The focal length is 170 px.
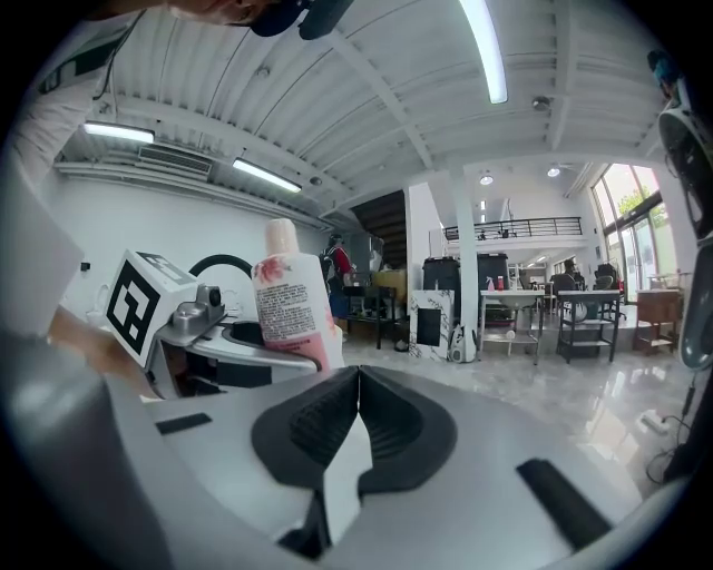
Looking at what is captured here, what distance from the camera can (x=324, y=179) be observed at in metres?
2.876

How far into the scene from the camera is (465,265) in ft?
6.689

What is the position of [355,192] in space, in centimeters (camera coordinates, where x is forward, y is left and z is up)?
(327.7, 7.7, 197.7)

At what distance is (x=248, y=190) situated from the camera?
3135 mm

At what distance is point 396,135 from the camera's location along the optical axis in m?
1.899

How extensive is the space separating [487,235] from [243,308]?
9.769m

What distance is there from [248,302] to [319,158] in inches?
124.64

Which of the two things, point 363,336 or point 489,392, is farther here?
point 363,336

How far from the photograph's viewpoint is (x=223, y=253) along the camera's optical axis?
291.0cm

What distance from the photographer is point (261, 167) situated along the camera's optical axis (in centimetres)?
208.9

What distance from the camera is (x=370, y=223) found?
4.174m

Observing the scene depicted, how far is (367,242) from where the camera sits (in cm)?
345.4

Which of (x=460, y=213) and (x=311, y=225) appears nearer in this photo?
(x=460, y=213)

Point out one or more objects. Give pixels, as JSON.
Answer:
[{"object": "bottle", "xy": [289, 295]}]

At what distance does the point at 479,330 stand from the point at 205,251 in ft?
16.244

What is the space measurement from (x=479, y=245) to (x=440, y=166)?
6.300 metres

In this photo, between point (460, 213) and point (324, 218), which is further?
point (324, 218)

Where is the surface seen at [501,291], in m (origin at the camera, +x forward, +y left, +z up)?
(1.823, -1.860, -0.068)
